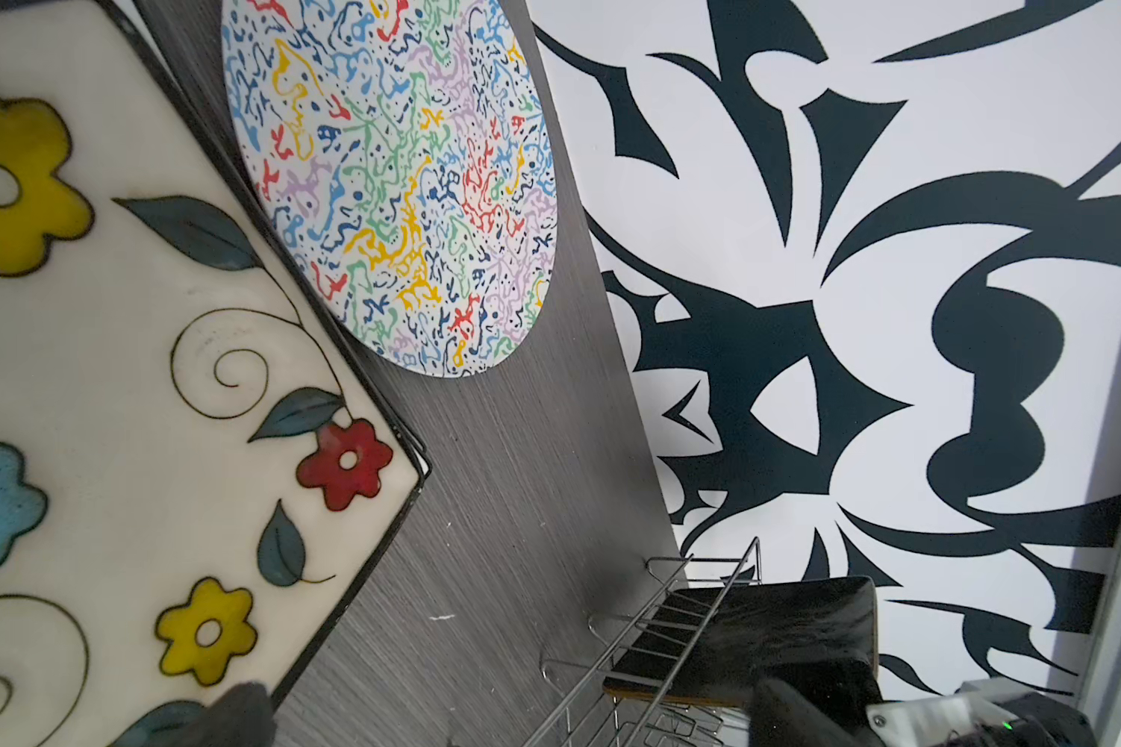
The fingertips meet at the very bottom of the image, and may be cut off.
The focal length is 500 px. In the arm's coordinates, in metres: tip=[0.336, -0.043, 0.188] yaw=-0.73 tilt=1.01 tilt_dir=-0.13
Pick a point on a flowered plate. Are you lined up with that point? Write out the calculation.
Flowered plate: pixel (93, 471)
Spot straight below the gripper: (181, 591)
Gap right in the image: about -0.026 m
Gap up in the image: about 0.041 m
Image right, in the arm's axes = (cos(yaw), sin(yaw)) = (cos(-0.73), sin(-0.73)) = (0.745, -0.667)
Image up, in the arm's axes = (-sin(yaw), cos(yaw)) = (0.667, 0.745)
Move = gap right * image right + gap up * image up = -0.026 * (0.745, -0.667) + 0.041 * (0.667, 0.745) = (0.008, 0.048) m
New position = tip + move = (0.336, -0.043) + (0.008, 0.048) = (0.344, 0.005) m
Distance to move = sqrt(0.008^2 + 0.048^2) = 0.049 m
Lined up (within 0.02 m)? 0.049 >= 0.02, so no
